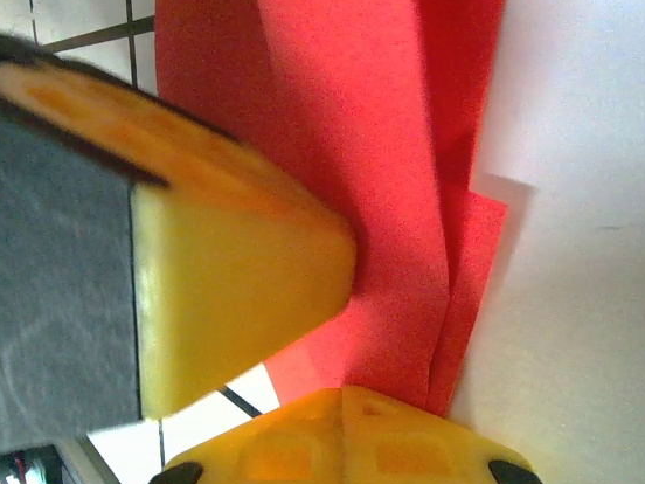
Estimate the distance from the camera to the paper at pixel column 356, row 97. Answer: I'd estimate 78 millimetres.
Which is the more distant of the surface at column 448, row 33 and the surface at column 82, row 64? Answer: The surface at column 82, row 64 sits farther back.
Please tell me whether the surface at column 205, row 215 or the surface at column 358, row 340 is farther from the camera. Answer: I think the surface at column 358, row 340.
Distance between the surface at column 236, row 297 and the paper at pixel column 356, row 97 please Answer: roughly 39 millimetres
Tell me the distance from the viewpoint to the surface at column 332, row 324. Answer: That's 92 millimetres.
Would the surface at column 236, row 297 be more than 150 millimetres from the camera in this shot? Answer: Nope.
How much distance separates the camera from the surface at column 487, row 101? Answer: Approximately 64 millimetres.
